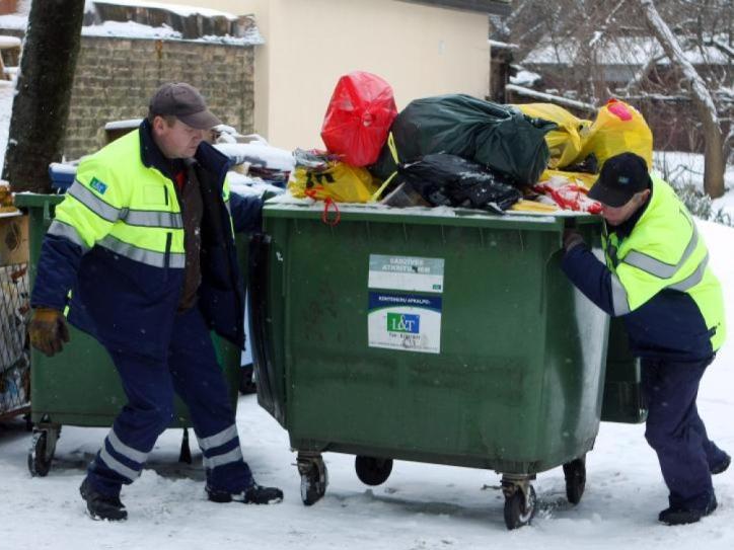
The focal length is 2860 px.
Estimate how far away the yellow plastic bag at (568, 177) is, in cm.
1060.5
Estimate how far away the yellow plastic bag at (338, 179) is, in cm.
1049.6
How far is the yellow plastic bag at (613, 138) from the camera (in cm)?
1094.7
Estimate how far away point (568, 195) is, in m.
10.19
